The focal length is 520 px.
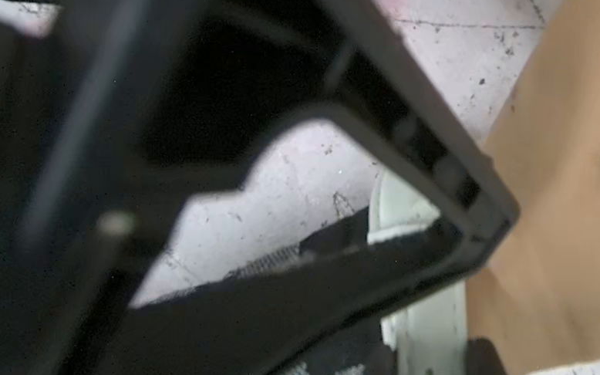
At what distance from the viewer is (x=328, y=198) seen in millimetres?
168

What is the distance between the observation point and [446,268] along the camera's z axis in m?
0.084

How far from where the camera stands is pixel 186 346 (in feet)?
0.219

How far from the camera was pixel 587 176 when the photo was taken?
9.6cm

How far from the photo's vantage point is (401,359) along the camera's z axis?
0.293 feet

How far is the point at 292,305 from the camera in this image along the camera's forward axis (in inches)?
2.87
